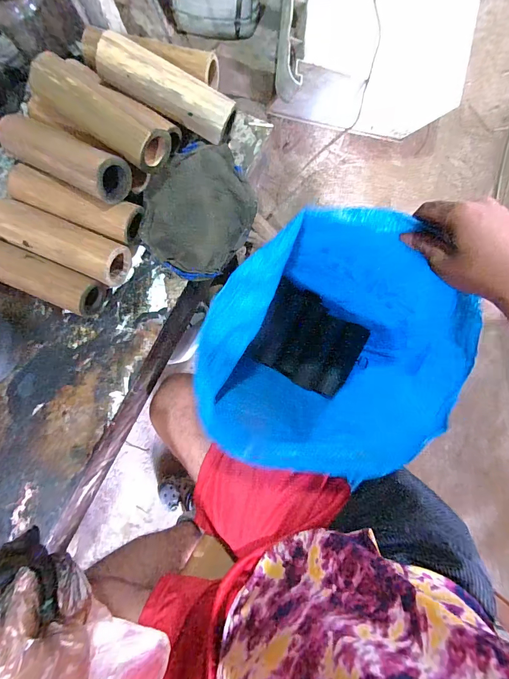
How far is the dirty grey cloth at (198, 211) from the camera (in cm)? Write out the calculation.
Edge pixels: (200, 142), (200, 279)
Real size ≈ 18.9 cm
Size in the image = 279 − 142 = 137 px
Focal length ≈ 340 px
Depth = focal length × real size ÷ size in the image = 340 × 18.9 ÷ 137 = 46.9 cm
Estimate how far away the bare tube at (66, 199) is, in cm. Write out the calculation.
Edge pixels: (8, 177), (139, 228)
Real size ≈ 18.4 cm
Size in the image = √((139 − 8)² + (228 − 177)²) = 141 px
Depth = focal length × real size ÷ size in the image = 340 × 18.4 ÷ 141 = 44.4 cm
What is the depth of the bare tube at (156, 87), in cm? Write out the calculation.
Edge pixels: (95, 48), (231, 128)
Real size ≈ 20.4 cm
Size in the image = √((231 − 95)² + (128 − 48)²) = 158 px
Depth = focal length × real size ÷ size in the image = 340 × 20.4 ÷ 158 = 43.9 cm
